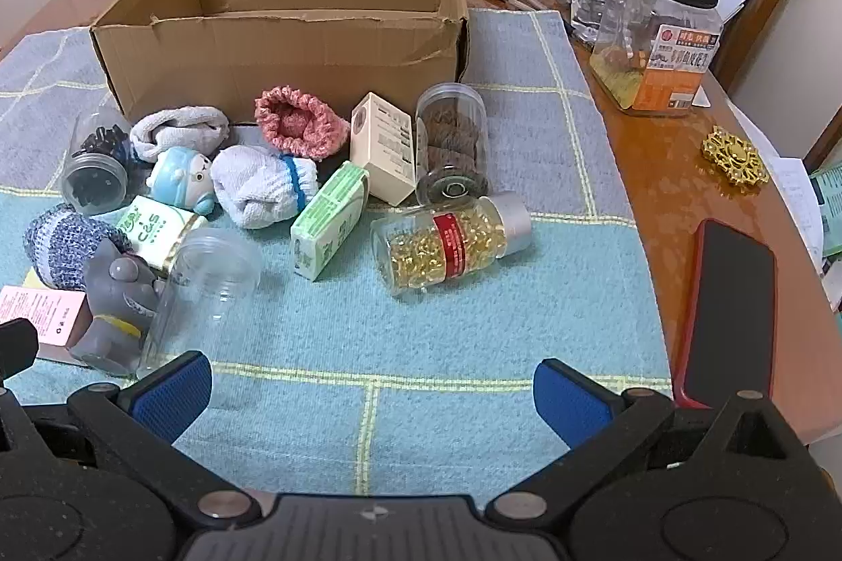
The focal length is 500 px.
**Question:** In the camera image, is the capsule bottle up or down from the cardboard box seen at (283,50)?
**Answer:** down

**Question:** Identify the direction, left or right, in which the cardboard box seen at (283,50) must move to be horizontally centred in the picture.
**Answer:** right

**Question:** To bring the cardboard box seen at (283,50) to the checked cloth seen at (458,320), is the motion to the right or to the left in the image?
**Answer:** right

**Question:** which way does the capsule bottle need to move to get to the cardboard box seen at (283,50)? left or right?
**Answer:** left

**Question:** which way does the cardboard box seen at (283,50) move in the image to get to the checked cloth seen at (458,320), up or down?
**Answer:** down

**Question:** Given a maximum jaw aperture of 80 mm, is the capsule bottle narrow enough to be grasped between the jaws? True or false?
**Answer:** true

